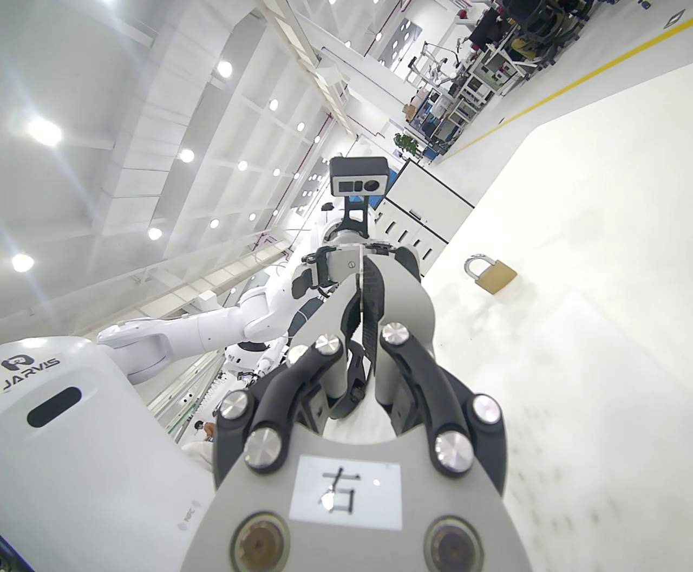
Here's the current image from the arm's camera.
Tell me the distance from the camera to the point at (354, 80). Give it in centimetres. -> 487
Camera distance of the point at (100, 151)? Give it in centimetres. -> 264
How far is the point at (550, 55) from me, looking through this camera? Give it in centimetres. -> 316
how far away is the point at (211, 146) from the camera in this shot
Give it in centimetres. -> 380
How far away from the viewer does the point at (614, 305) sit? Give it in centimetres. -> 20
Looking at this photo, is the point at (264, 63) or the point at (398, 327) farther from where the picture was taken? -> point at (264, 63)
